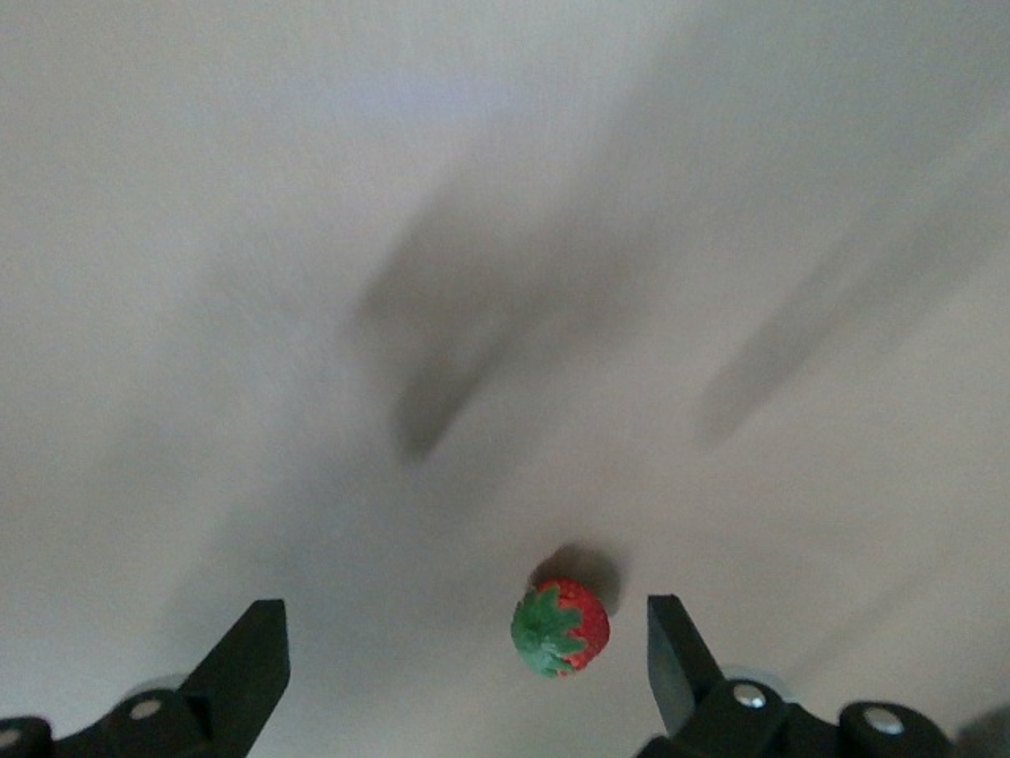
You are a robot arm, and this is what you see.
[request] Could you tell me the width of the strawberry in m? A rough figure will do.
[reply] 0.03 m.
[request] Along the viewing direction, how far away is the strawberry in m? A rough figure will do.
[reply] 0.20 m.
